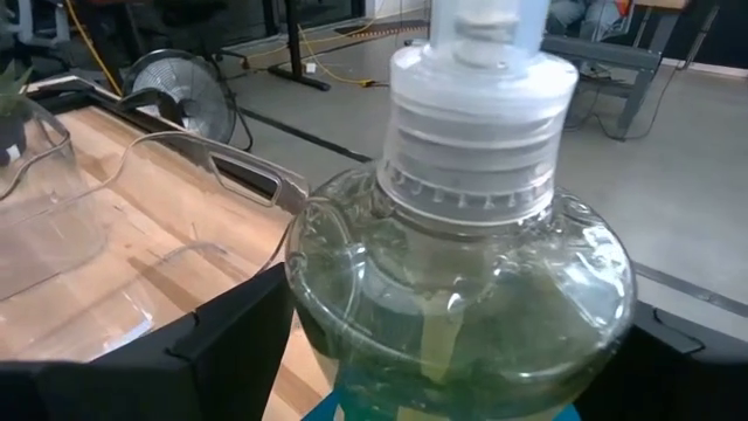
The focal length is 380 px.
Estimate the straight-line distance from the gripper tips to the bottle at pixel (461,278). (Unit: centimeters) It measures 3.5cm.
